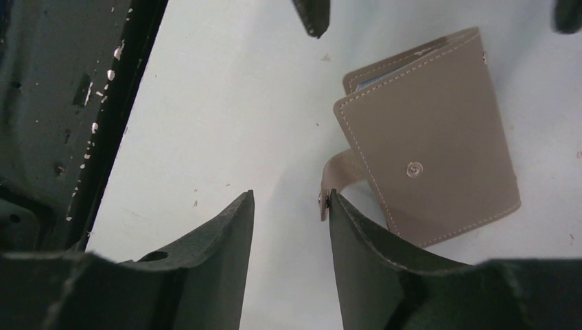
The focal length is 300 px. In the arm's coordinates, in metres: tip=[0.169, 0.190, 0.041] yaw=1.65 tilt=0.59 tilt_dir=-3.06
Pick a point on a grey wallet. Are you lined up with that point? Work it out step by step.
Grey wallet: pixel (417, 111)
Spot straight below the gripper: (290, 176)
Offset right in the image ≈ 0.065 m
Offset up in the image ≈ 0.042 m
Image right, in the arm's axes = (cos(yaw), sin(yaw)) = (cos(1.65), sin(1.65)) = (-0.079, 0.997)
Image up, in the arm's axes = (-sin(yaw), cos(yaw)) = (-0.997, -0.079)
Move = offset right × image right + offset up × image up = 0.065 × (-0.079, 0.997) + 0.042 × (-0.997, -0.079) = (-0.047, 0.061) m
New position = tip + move = (0.169, 0.190) + (-0.047, 0.061) = (0.122, 0.251) m
Length of the move = √((-0.047)² + 0.061²) = 0.077 m
Lined up (within 0.02 m)? 0.077 ≥ 0.02, so no
